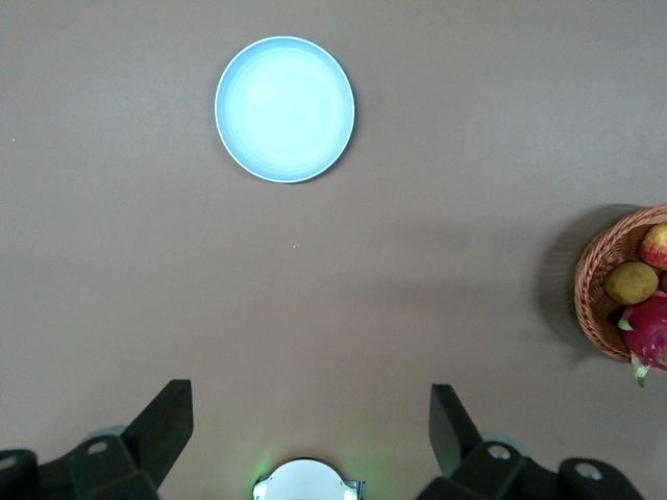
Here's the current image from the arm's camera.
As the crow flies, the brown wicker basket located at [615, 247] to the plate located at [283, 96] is 54.8 centimeters.
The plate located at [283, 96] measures 19.8 centimeters across.
